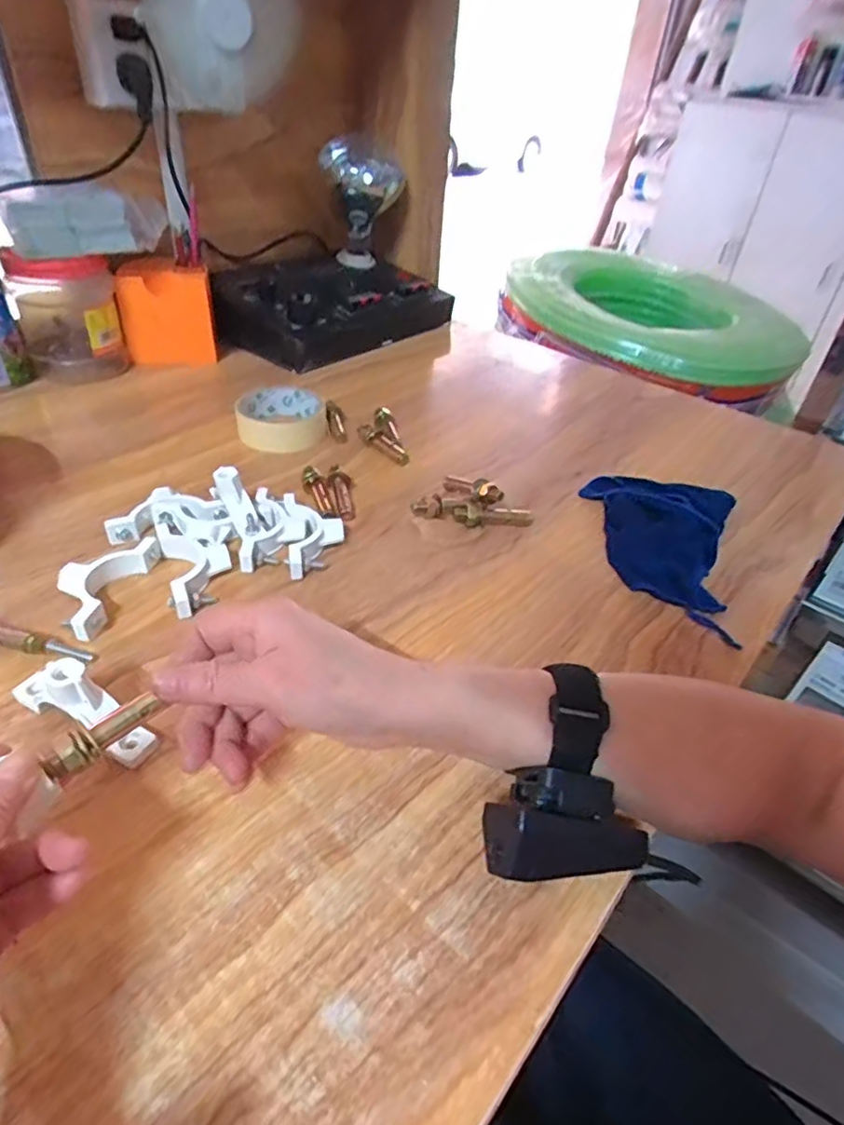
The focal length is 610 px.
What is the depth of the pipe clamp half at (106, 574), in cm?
40.2
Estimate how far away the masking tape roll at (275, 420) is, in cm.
59.5
